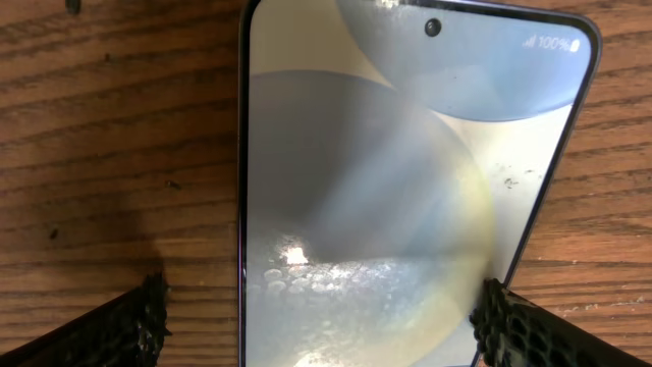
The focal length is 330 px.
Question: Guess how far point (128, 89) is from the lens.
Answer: Roughly 7.6 cm from the viewpoint.

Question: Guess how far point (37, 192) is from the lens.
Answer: Roughly 8.5 cm from the viewpoint.

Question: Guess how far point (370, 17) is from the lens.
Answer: Roughly 7.1 cm from the viewpoint.

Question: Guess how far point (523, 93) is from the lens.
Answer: Roughly 7.9 cm from the viewpoint.

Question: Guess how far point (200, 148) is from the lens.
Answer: Roughly 8.2 cm from the viewpoint.

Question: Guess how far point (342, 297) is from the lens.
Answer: Roughly 9.8 cm from the viewpoint.

